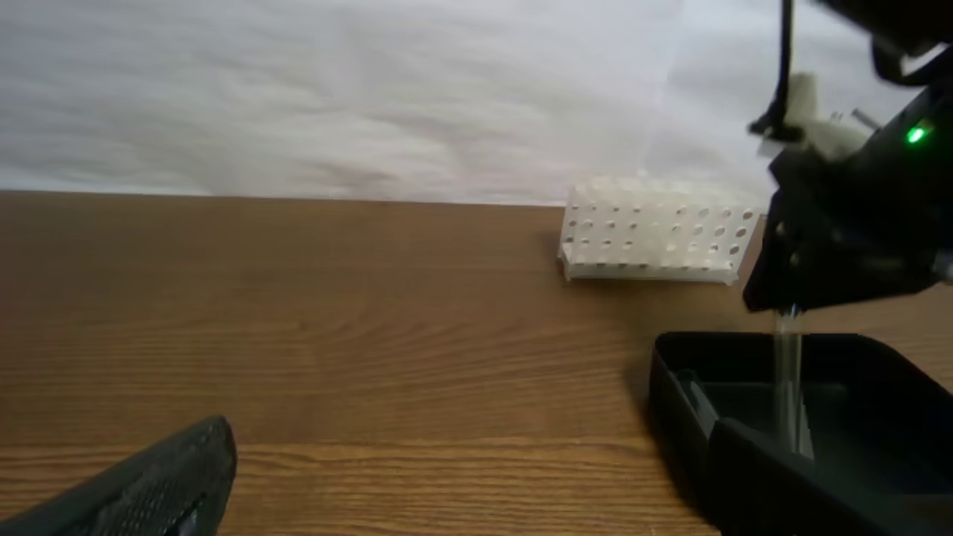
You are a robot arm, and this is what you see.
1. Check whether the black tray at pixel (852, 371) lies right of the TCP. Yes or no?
yes
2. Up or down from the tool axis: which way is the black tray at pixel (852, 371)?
You'd move down.
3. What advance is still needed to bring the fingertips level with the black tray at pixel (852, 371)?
The black tray at pixel (852, 371): 0.226 m.
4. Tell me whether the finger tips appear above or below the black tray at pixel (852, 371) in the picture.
The finger tips appear below the black tray at pixel (852, 371) in the picture.
